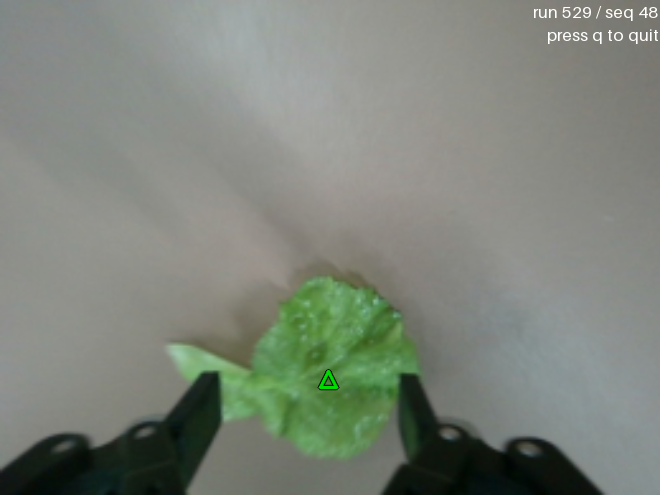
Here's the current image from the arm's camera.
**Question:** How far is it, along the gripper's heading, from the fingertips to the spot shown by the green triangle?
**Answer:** around 10.3 centimetres

